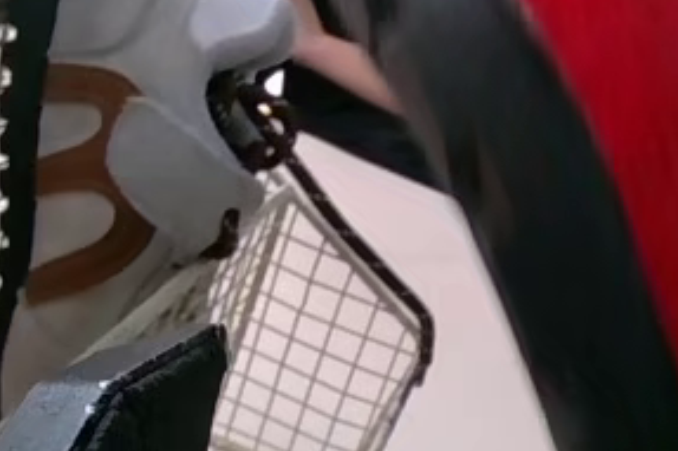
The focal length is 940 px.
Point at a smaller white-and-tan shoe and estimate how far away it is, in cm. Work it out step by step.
Pixel: (133, 119)
Edges: (2, 177), (261, 202)
Apparent size = √((261 − 2)² + (202 − 177)²) = 260 px
Real size ≈ 6.5 cm
Distance from the camera = focal length × real size / apparent size = 940 × 6.5 / 260 = 23.5 cm
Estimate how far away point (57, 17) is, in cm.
23.0
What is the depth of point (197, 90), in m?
0.229
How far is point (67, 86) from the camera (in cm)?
22.8
